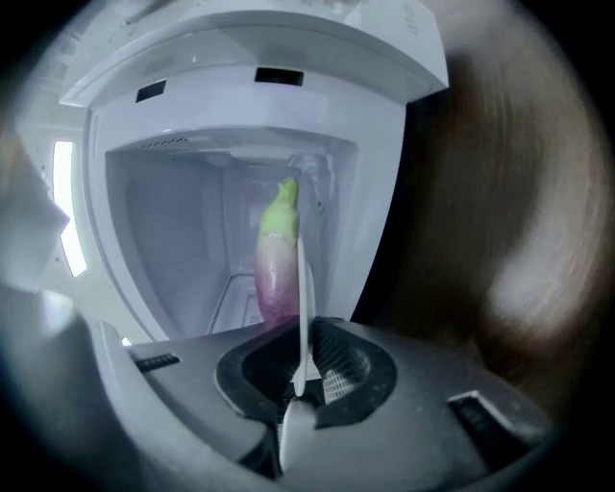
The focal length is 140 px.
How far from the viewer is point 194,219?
198 millimetres

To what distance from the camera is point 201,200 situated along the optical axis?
0.702 ft

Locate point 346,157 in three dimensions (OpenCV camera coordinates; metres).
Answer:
(0.023, -0.054, 0.080)

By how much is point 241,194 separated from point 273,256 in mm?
265

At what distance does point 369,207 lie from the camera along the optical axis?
88 mm

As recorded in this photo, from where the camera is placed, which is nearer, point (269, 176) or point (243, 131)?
point (243, 131)

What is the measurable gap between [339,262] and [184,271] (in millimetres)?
214

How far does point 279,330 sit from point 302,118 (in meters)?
0.12

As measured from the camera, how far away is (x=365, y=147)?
0.07 meters

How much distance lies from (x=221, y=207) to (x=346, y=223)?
12.39 inches

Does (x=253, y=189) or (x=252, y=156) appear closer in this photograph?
(x=252, y=156)

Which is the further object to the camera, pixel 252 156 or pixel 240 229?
pixel 240 229

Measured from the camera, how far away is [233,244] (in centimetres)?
35.1

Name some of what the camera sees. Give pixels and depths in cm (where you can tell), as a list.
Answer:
- plate (304,288)
- eggplant (277,255): 11.4 cm

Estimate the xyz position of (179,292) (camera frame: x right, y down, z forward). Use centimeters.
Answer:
(-17.3, 6.4, 15.0)

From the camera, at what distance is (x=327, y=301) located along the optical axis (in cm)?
12.0

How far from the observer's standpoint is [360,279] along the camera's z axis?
0.11 m

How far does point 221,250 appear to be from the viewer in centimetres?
32.2
